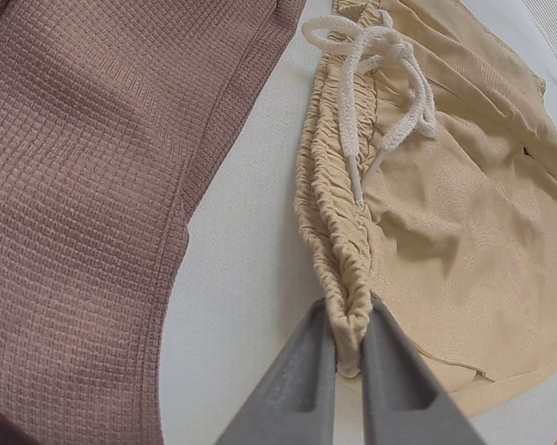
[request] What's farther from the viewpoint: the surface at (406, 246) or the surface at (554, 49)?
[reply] The surface at (554, 49)
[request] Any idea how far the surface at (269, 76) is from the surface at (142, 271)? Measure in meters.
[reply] 0.105 metres
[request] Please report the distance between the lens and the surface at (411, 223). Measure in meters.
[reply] 0.123 metres
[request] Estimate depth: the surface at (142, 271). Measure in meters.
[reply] 0.085 metres
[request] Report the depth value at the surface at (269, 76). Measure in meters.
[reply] 0.132 metres
